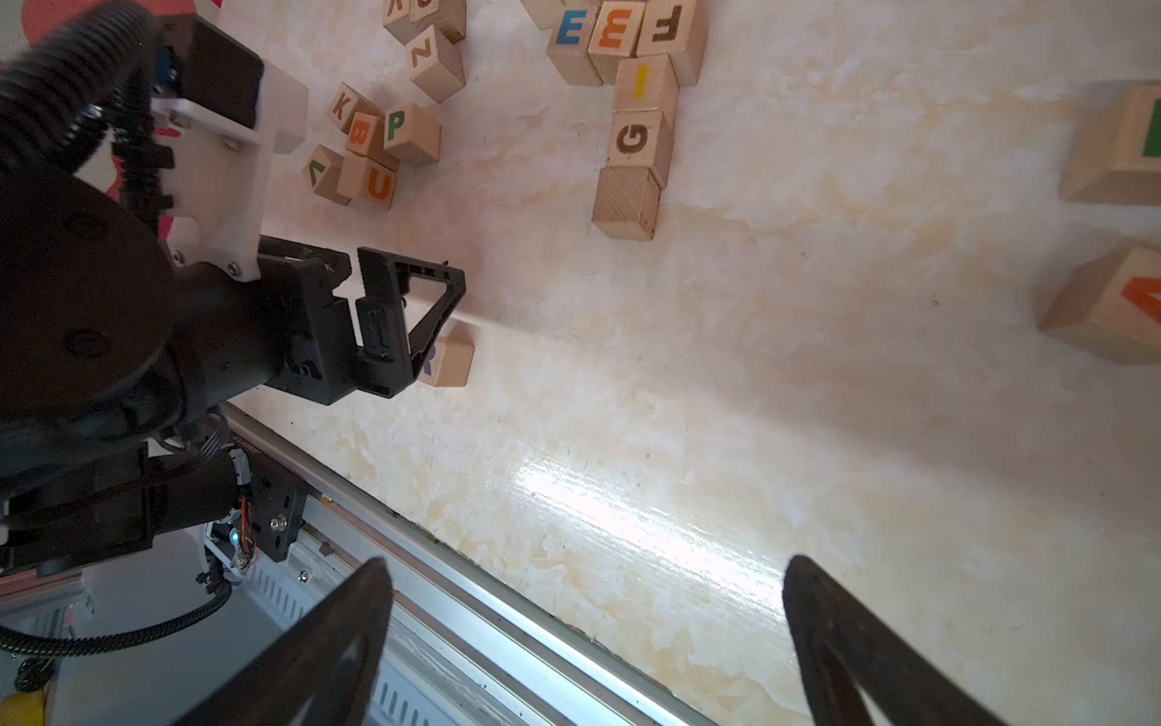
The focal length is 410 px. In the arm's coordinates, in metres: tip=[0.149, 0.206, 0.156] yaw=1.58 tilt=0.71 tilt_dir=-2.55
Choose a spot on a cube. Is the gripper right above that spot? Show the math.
Cube: at (413, 127)
Spot straight below the gripper: (694, 480)
Offset right in the picture: about -0.199 m
Offset up in the picture: about 0.233 m
Picture right, in the arm's axes = (cos(yaw), sin(yaw)) = (cos(1.58), sin(1.58)) = (-0.009, 1.000)
Picture up, in the arm's axes = (-sin(yaw), cos(yaw)) = (-1.000, -0.009)
Move = offset right * picture right + offset up * picture up = -0.199 * (-0.009, 1.000) + 0.233 * (-1.000, -0.009) = (-0.231, -0.201) m
New position = tip + move = (0.149, 0.206) + (-0.231, -0.201) = (-0.082, 0.005) m
Length of the move = sqrt((-0.231)^2 + (-0.201)^2) = 0.306 m
Lined up (within 0.02 m)? 0.306 >= 0.02, so no
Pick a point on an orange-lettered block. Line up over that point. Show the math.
Orange-lettered block: at (614, 51)
Spot straight below the gripper: (694, 480)
Offset right in the picture: about -0.035 m
Offset up in the picture: about 0.230 m
Picture right, in the arm's axes = (cos(yaw), sin(yaw)) = (cos(1.58), sin(1.58)) = (-0.009, 1.000)
Picture up, in the arm's axes = (-sin(yaw), cos(yaw)) = (-1.000, -0.009)
Move = offset right * picture right + offset up * picture up = -0.035 * (-0.009, 1.000) + 0.230 * (-1.000, -0.009) = (-0.230, -0.037) m
New position = tip + move = (0.149, 0.206) + (-0.230, -0.037) = (-0.081, 0.169) m
Length of the move = sqrt((-0.230)^2 + (-0.037)^2) = 0.233 m
Already lined up (within 0.02 m)? 0.233 >= 0.02, so no
